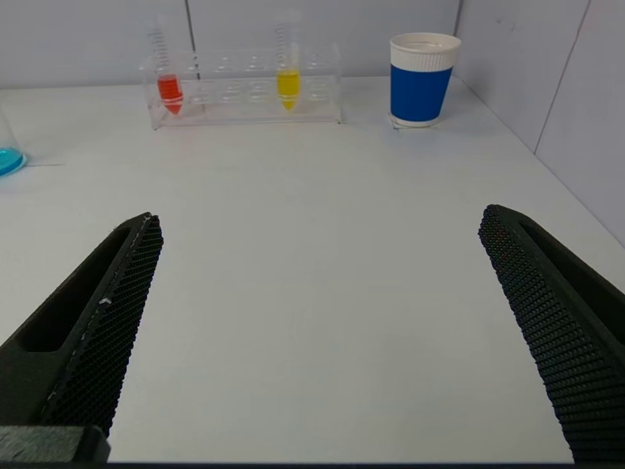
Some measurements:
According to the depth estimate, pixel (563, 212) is 37.5 cm from the camera.
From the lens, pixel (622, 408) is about 7.3 cm away.
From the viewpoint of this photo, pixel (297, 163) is 44.5 cm away.
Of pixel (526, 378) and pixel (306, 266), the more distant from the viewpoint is pixel (306, 266).
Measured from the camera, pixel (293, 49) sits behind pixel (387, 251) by 26.0 cm.
